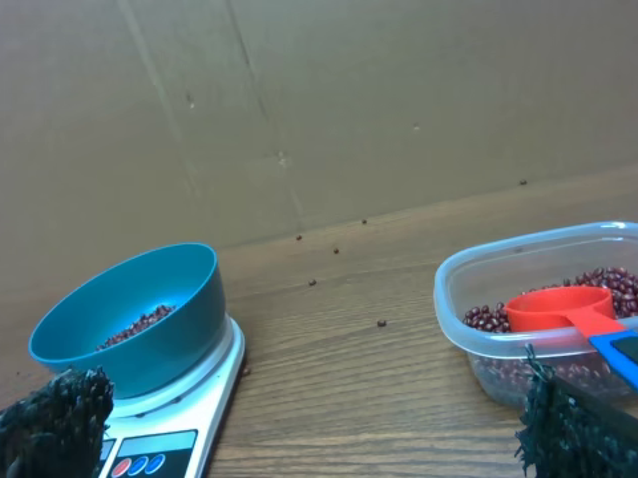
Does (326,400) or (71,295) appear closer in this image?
(326,400)

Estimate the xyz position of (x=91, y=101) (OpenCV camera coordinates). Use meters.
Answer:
(-0.325, -0.196, 0.613)

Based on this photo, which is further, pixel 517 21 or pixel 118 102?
pixel 118 102

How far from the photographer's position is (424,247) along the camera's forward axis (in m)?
0.51

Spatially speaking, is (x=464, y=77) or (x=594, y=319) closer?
(x=594, y=319)

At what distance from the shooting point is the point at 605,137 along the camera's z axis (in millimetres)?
532

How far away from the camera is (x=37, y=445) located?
0.07 metres

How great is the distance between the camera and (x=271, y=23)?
53.5 cm

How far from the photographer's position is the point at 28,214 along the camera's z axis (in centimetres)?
71.6

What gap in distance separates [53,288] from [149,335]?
1.824 feet

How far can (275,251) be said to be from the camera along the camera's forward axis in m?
0.62

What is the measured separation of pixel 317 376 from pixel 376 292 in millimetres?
120

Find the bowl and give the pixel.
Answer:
(134, 323)

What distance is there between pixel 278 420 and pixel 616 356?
23.7cm

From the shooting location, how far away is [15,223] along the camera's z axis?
2.391ft

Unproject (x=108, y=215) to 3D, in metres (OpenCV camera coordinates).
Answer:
(-0.339, -0.037, 0.695)

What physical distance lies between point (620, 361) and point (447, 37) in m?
0.44

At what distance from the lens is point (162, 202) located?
0.67 meters
